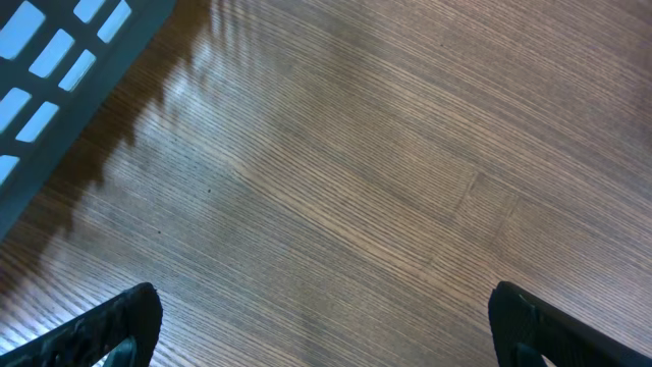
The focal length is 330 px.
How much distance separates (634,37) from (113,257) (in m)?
0.449

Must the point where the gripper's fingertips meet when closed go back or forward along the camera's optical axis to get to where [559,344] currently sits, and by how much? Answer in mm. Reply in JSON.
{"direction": "back", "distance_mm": 27}

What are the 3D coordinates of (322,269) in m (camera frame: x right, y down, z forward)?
(-0.003, 0.061, 0.238)

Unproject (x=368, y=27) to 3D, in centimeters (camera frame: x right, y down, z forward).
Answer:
(3.3, -12.6, 26.5)

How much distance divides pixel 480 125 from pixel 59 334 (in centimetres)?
27.2

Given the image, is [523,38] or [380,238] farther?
[523,38]

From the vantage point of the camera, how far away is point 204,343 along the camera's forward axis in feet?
0.746

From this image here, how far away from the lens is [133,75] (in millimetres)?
248

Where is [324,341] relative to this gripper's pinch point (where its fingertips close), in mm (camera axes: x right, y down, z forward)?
(-1, 77, 137)

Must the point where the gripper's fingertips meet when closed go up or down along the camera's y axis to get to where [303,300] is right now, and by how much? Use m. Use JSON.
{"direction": "down", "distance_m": 0.049}

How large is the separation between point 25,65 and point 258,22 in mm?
153

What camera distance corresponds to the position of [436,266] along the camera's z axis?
24.4 centimetres

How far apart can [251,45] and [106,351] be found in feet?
0.771

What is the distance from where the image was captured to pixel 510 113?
263mm

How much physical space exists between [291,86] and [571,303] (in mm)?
268

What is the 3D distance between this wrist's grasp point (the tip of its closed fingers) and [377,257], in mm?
153

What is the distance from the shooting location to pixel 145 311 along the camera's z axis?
0.088 metres

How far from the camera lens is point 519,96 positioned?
0.265 meters

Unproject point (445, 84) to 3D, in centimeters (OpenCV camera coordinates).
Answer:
(9.4, -8.0, 26.3)

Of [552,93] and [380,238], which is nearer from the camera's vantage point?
[380,238]

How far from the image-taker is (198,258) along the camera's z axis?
0.768 feet

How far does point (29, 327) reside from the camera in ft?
0.729

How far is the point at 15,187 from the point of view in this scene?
8.03 inches

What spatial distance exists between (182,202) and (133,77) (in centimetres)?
10.3
